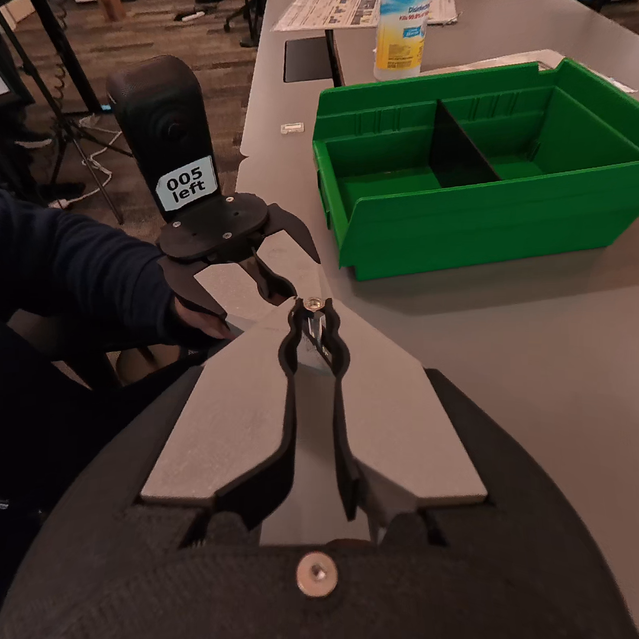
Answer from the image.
The point at column 592, row 410 and the point at column 95, row 449: which is further from the camera? -> the point at column 95, row 449
State how much farther from the camera the point at column 169, row 349 is than the point at column 502, row 257. In mm, please. Write numbers in words. -> eight hundred ninety-three millimetres
Depth of the point at column 282, row 603 from the viewer? In mm, please. Write numbers in words. -> forty-five millimetres
The point at column 579, row 511 or the point at column 521, row 217, which one's closer? -> the point at column 579, row 511
Could you tell me how far apart the point at column 592, row 410 and the point at column 282, row 603 really are? In mm, please. Write numbers in words. -> three hundred four millimetres
Length of the straight line joining the point at column 502, row 257 and the point at column 579, row 511? In mm, please. Write numbers in words. -> two hundred twenty-nine millimetres
What's the length of the vector from the point at column 95, row 449 to the point at column 521, row 217? In mm, please. Write numbers in words. -> four hundred forty-five millimetres
